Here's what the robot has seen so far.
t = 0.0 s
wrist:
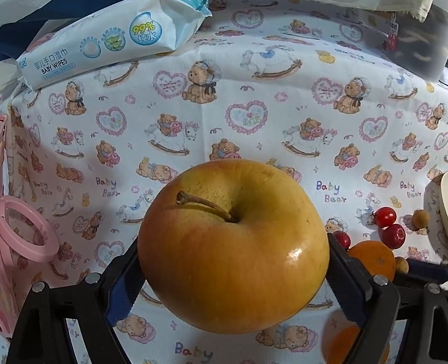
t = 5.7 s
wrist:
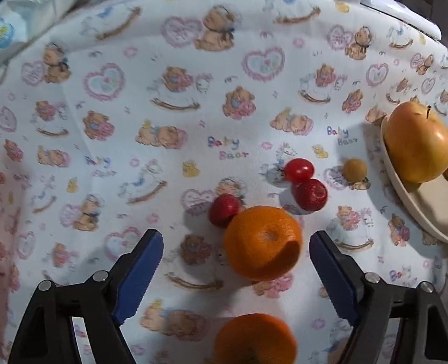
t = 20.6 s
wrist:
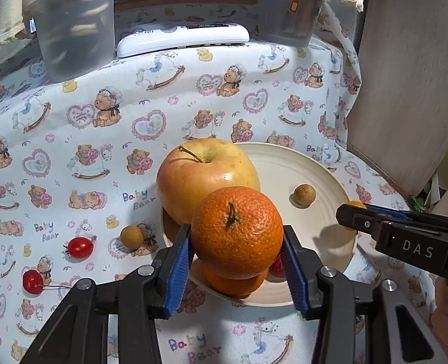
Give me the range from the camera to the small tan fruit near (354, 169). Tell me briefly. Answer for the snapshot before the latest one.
About 7 inches from the camera.
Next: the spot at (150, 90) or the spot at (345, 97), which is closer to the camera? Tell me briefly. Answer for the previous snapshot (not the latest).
It looks like the spot at (150, 90) is nearer.
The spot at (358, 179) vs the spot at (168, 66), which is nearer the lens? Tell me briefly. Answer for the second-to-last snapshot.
I'd say the spot at (168, 66).
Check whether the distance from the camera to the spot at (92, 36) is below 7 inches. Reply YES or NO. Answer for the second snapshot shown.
YES
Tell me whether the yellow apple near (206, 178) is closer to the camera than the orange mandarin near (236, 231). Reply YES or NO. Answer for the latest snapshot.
NO
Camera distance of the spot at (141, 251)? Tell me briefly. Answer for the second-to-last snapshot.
3 inches.
